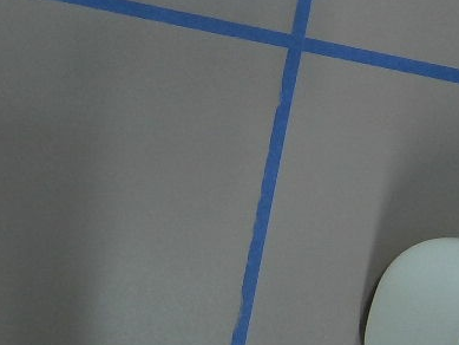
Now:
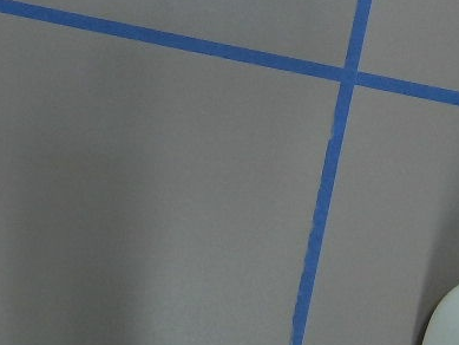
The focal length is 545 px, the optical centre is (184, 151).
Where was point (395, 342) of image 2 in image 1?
[343, 308]
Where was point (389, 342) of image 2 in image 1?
[338, 308]
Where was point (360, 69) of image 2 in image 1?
[307, 35]
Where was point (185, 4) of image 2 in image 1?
out of view
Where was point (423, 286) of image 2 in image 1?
[370, 252]
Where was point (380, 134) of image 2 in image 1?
[328, 101]
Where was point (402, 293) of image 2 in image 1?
[350, 260]
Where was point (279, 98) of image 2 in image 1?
[226, 65]
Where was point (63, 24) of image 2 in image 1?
out of view
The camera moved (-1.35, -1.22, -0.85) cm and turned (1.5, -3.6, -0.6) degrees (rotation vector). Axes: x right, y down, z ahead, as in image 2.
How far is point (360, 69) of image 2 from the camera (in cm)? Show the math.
Same point in image 1: (307, 35)
Lens distortion: small
Corrected for the turn = (307, 35) rotated by (-1.5, 3.6, 0.6) degrees = (344, 50)
Disparity in y = 50 - 69 = -19 px
Pixels from centre = 50 - 151 = -101 px
Depth = (focal length · move down - pixels from centre · move ahead) / disparity = (545 · (-1.22) - (-101) · (-0.85)) / (-19) = (-664.9 - 85.85) / (-19) = -750.75 / (-19) = 39.5 cm
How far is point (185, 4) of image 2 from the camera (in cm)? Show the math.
Same point in image 1: out of view, so can't triangulate
Estimated depth ≈ 39.0 cm
